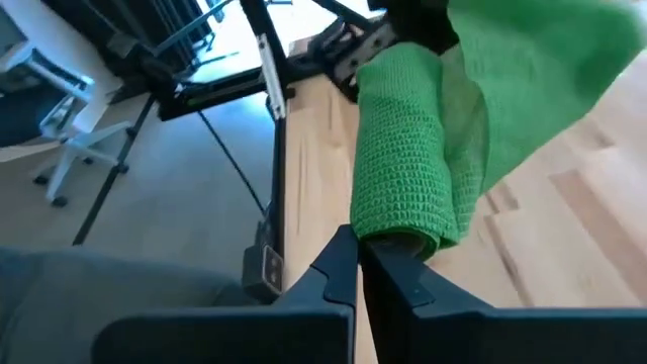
- Estimate the camera's range to point (83, 172). No need to be exact. Tell me briefly.
- Approximately 206 centimetres.
- What is the distance between the loose sheet near (536, 81) and point (428, 67), measured point to point? No need to be exact. Tell me briefly.
- Approximately 4 centimetres.
- Tell me how far into the scene the loose sheet near (536, 81) sits, measured from the camera. No need to be exact. Tell me briefly.
- Roughly 12 centimetres.
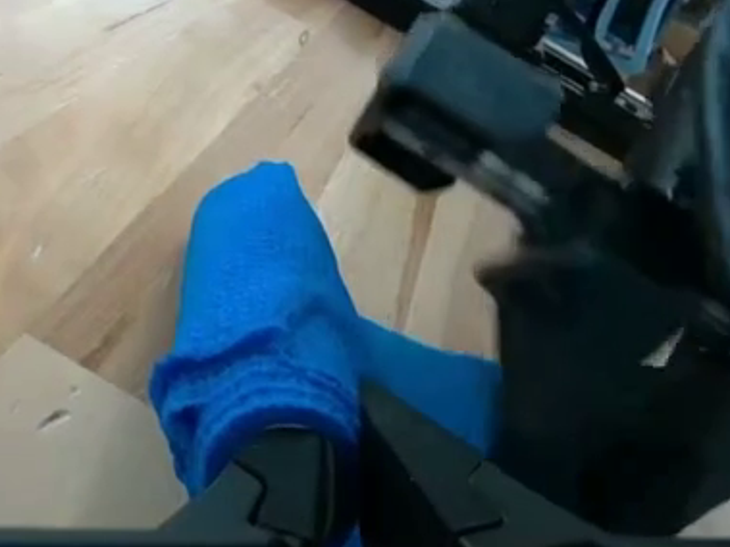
- Estimate the camera's range to point (613, 374). No need to be exact. Tell me briefly.
- Approximately 15 centimetres.
- What is the distance between point (353, 278) and the blue bandage near (278, 403), measured point to point? No need to be exact. Tell me briefly.
- Approximately 13 centimetres.
- Tell me how far into the scene point (599, 72) sits, measured from the camera. No need to be exact. Tell me briefly.
- Roughly 42 centimetres.
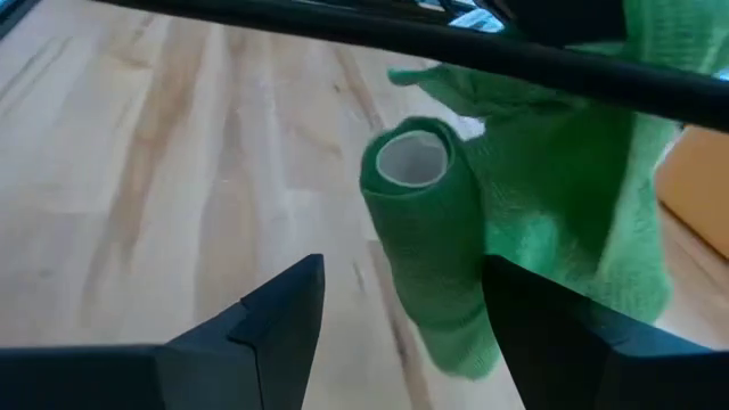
- Estimate the camera's range to the hollow core near (411, 158). No need to be exact. Tell me briefly.
- Approximately 9 centimetres.
- What is the distance between point (252, 58) and the hollow core near (411, 158), measured point to point? No need to be exact. Tell me briefly.
- Approximately 29 centimetres.
- Tell me how far into the scene the roll near (431, 262) sits, measured from the camera. No need to be exact. Tell me briefly.
- Roughly 10 centimetres.
